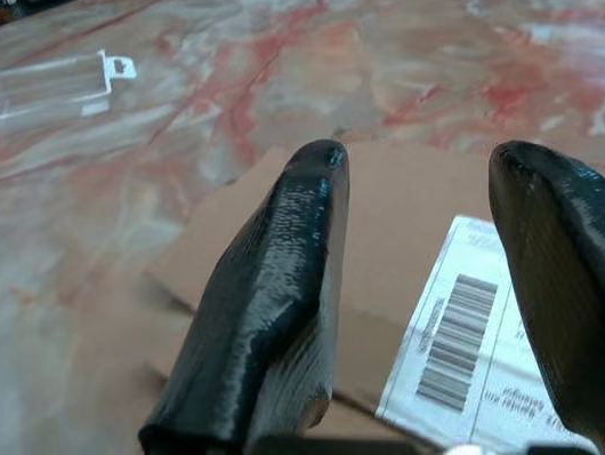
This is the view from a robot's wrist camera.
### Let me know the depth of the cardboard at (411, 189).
23.4 cm

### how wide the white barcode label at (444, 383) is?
1.5 cm

